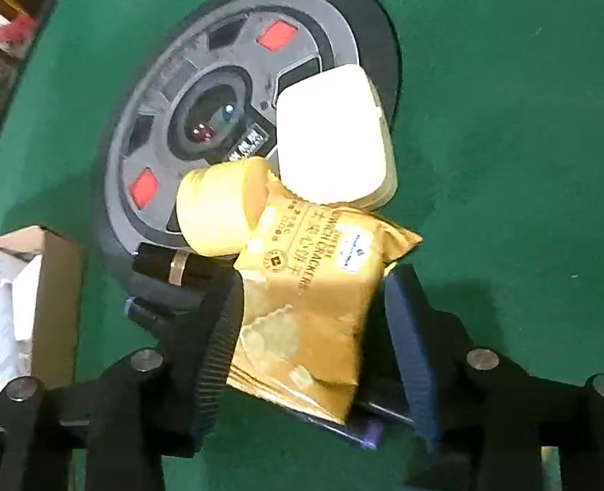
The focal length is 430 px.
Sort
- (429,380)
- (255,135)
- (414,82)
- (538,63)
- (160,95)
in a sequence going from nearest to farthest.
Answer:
(429,380)
(538,63)
(414,82)
(255,135)
(160,95)

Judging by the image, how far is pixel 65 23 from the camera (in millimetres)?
472

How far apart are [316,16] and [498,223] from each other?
0.523 ft

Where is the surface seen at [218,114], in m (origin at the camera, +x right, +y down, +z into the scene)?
(-0.049, -0.075, 0.241)

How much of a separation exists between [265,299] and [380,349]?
4.7 centimetres

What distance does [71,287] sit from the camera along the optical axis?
0.832 feet

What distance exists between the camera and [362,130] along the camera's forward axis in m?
0.16

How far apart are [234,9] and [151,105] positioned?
9.0 cm

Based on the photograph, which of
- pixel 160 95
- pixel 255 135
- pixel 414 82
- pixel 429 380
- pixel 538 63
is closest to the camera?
pixel 429 380

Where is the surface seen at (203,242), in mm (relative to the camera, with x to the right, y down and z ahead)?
(-39, -1, 170)

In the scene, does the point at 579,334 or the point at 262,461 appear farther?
the point at 262,461

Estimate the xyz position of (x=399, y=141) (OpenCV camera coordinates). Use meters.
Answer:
(0.042, -0.043, 0.179)

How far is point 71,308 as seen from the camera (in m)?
0.25

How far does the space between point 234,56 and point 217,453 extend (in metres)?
0.22

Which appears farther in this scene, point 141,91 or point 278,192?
point 141,91

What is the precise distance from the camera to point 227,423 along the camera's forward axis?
0.18 metres

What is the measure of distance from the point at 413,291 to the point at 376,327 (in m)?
0.06

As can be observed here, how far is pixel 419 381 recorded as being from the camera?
0.09m

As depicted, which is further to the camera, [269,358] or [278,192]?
[278,192]

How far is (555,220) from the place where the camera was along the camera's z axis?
13.8cm

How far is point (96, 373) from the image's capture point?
23.4 cm

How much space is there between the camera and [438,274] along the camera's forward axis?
156mm

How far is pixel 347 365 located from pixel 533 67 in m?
0.14
